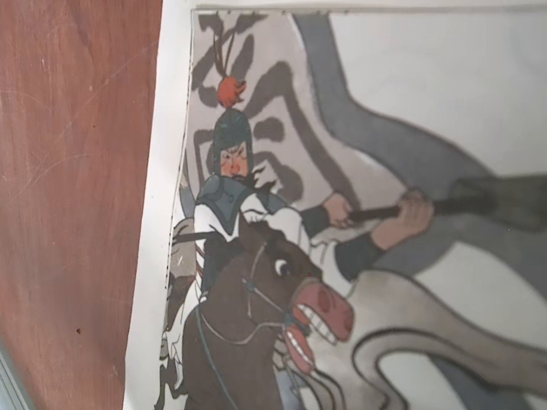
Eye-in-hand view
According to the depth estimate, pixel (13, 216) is 30.8 centimeters from the camera.
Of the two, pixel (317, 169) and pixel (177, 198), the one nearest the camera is pixel (317, 169).
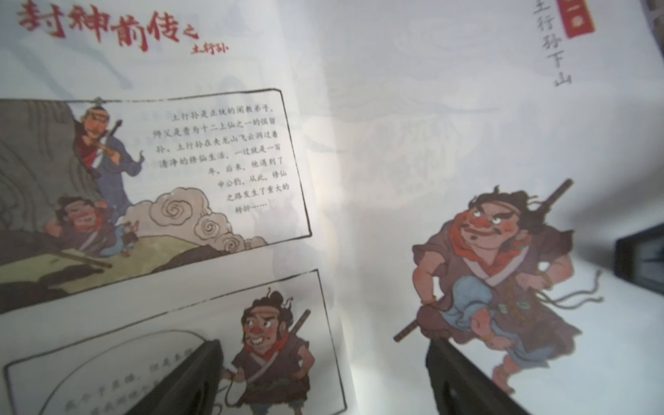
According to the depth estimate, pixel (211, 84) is 10.6 centimeters from the camera.
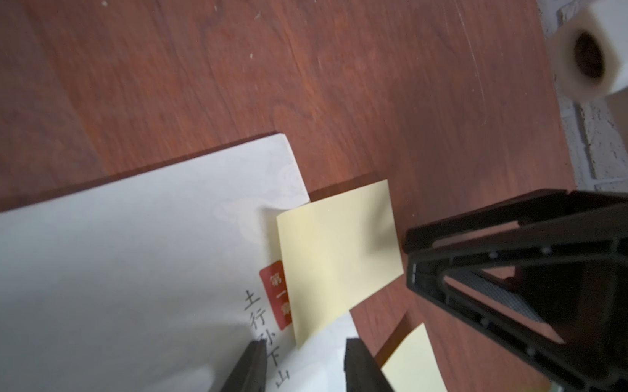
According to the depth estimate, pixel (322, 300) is 11.6 centimeters from the camera.
